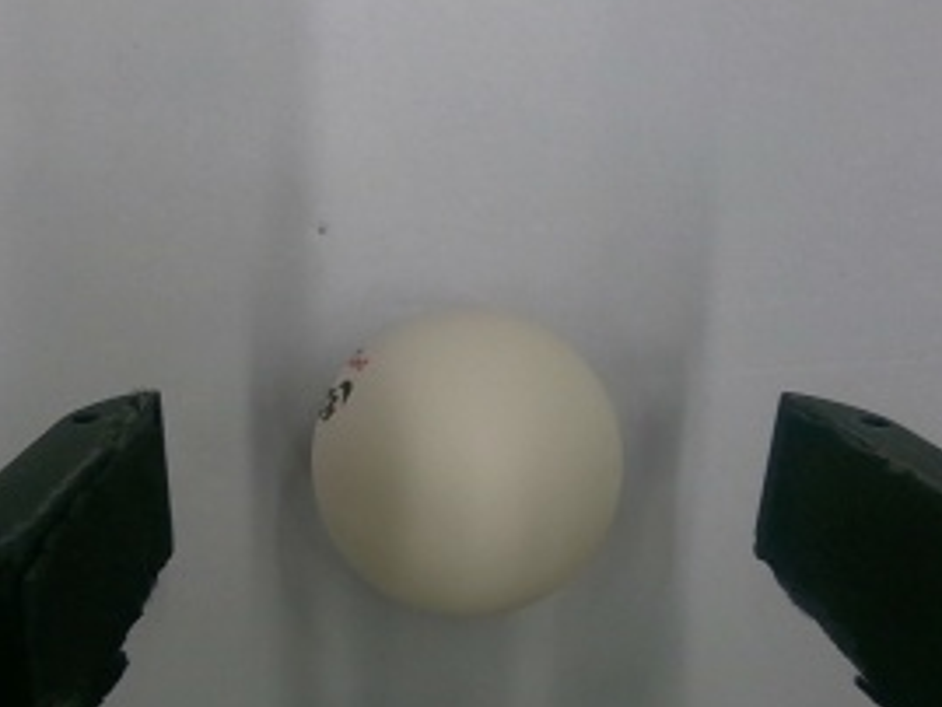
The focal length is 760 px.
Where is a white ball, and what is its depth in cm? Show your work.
Location: (467, 432)
Edge pixels: (313, 463), (621, 463)
Span in pixels = 621 - 313 = 308 px
Actual span ≈ 3.9 cm
Depth = focal length × actual span / span in pixels = 760 × 3.9 / 308 = 9.6 cm
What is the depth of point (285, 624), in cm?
13.2
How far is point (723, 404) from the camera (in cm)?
12.3
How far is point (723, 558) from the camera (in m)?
0.127
